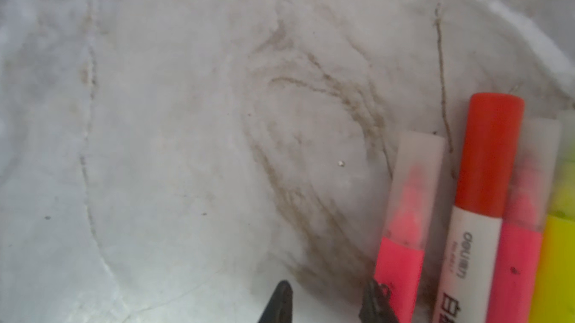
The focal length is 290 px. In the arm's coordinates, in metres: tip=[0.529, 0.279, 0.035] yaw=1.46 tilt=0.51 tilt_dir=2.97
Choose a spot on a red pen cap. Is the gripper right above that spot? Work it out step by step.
Red pen cap: pixel (497, 110)
Spot straight below the gripper: (323, 279)
Offset right in the image ~ 0.058 m
Offset up in the image ~ 0.057 m
Image right, in the arm's axes = (cos(yaw), sin(yaw)) = (cos(1.46), sin(1.46)) = (0.111, 0.994)
Image up, in the arm's axes = (-sin(yaw), cos(yaw)) = (-0.994, 0.111)
Move = offset right * image right + offset up * image up = 0.058 * (0.111, 0.994) + 0.057 * (-0.994, 0.111) = (-0.050, 0.064) m
Target = tip + move = (0.529, 0.279) + (-0.050, 0.064) = (0.479, 0.343) m
Distance to move = sqrt((-0.050)**2 + 0.064**2) = 0.081 m
Lined up (within 0.02 m)? 0.081 >= 0.02, so no
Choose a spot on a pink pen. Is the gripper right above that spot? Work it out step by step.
Pink pen: pixel (420, 153)
Spot straight below the gripper: (323, 279)
Offset right in the image ~ 0.034 m
Offset up in the image ~ 0.043 m
Image right, in the arm's axes = (cos(yaw), sin(yaw)) = (cos(1.46), sin(1.46)) = (0.111, 0.994)
Image up, in the arm's axes = (-sin(yaw), cos(yaw)) = (-0.994, 0.111)
Move = offset right * image right + offset up * image up = 0.034 * (0.111, 0.994) + 0.043 * (-0.994, 0.111) = (-0.039, 0.039) m
Target = tip + move = (0.529, 0.279) + (-0.039, 0.039) = (0.490, 0.318) m
Distance to move = sqrt((-0.039)**2 + 0.039**2) = 0.055 m
Lined up (within 0.02 m)? 0.055 >= 0.02, so no
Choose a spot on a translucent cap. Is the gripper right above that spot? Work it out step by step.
Translucent cap: pixel (539, 139)
Spot straight below the gripper: (323, 279)
Offset right in the image ~ 0.076 m
Offset up in the image ~ 0.048 m
Image right, in the arm's axes = (cos(yaw), sin(yaw)) = (cos(1.46), sin(1.46)) = (0.111, 0.994)
Image up, in the arm's axes = (-sin(yaw), cos(yaw)) = (-0.994, 0.111)
Move = offset right * image right + offset up * image up = 0.076 * (0.111, 0.994) + 0.048 * (-0.994, 0.111) = (-0.039, 0.081) m
Target = tip + move = (0.529, 0.279) + (-0.039, 0.081) = (0.490, 0.360) m
Distance to move = sqrt((-0.039)**2 + 0.081**2) = 0.090 m
Lined up (within 0.02 m)? 0.090 >= 0.02, so no
